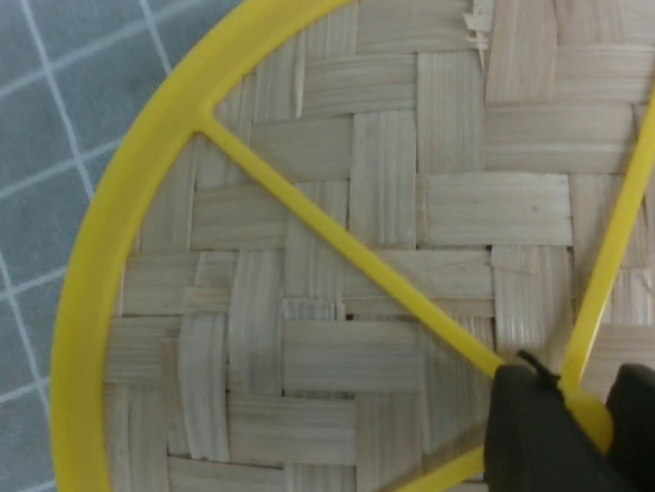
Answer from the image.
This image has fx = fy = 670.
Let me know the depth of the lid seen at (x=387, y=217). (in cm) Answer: 14.9 cm
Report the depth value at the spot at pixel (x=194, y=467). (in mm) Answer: 146 mm
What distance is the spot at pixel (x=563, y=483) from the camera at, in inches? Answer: 3.3 in
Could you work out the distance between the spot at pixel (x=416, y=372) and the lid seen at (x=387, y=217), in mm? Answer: 34 mm
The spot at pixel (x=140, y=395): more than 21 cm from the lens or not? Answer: No
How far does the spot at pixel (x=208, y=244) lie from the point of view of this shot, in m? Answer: 0.155 m
